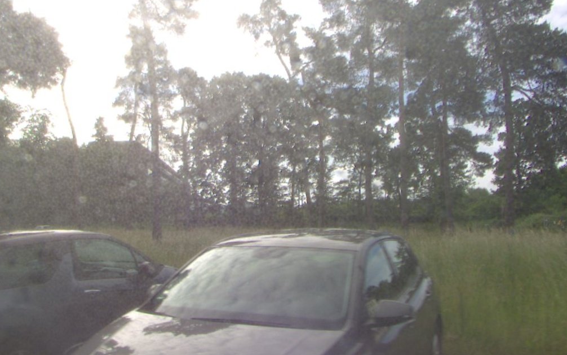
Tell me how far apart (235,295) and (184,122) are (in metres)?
52.3

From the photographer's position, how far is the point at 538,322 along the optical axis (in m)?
6.87

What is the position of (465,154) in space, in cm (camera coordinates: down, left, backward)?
(-179, -1554, -5114)

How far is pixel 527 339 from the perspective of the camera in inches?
241

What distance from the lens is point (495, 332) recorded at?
634 cm

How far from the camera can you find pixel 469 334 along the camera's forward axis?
247 inches

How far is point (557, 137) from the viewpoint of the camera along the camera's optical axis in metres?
42.2

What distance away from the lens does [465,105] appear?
158ft

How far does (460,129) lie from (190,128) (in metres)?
24.9

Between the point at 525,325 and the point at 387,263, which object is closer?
the point at 387,263

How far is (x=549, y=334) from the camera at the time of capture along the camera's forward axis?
6.05 m

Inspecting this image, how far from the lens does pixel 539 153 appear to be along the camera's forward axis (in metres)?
42.4

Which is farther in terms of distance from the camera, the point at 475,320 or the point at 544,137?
the point at 544,137

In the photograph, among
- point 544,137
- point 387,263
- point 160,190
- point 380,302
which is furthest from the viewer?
point 544,137

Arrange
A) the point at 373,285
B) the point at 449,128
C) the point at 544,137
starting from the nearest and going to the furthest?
the point at 373,285 < the point at 544,137 < the point at 449,128

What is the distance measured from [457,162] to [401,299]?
52.5 metres

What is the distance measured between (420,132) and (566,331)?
4883cm

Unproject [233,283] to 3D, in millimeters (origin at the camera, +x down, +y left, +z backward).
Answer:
(865, 431, -4649)

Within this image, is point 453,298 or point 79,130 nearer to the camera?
point 453,298

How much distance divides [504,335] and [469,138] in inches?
1852

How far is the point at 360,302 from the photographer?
124 inches

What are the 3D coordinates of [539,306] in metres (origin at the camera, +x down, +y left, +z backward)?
(1.53, -3.09, -7.14)

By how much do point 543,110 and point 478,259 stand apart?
3723cm
